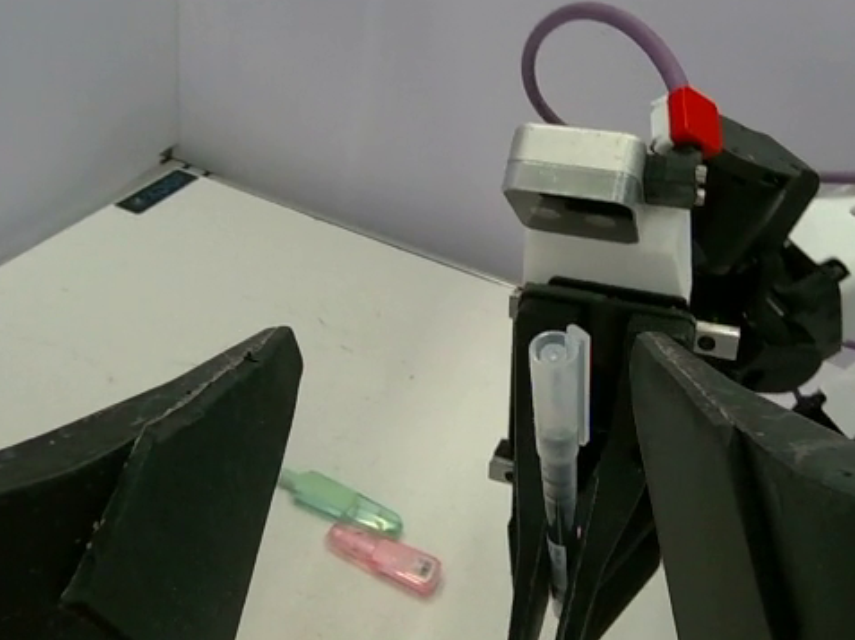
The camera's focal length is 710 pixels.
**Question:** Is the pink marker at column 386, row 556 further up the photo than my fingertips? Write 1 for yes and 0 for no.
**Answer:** 0

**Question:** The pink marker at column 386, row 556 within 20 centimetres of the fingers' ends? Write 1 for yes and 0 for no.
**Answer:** 0

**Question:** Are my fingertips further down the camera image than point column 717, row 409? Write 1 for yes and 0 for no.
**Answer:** 0

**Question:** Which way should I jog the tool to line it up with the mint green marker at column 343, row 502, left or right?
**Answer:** left

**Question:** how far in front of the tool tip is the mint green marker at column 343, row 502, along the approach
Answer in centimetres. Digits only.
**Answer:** 11.5

